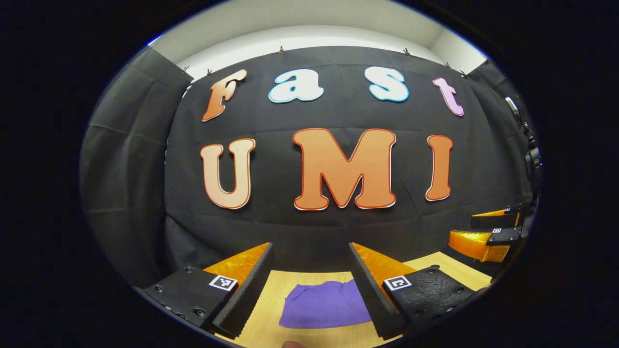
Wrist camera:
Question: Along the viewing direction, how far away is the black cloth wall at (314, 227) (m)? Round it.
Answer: 0.59 m, roughly.

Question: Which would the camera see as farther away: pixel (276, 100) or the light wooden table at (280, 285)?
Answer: Pixel (276, 100) is the farther one.

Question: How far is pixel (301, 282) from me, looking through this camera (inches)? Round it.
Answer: Roughly 21 in.

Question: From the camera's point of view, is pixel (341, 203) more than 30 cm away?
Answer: Yes

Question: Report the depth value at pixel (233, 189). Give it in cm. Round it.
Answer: About 65 cm from the camera.

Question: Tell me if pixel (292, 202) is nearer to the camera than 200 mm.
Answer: No

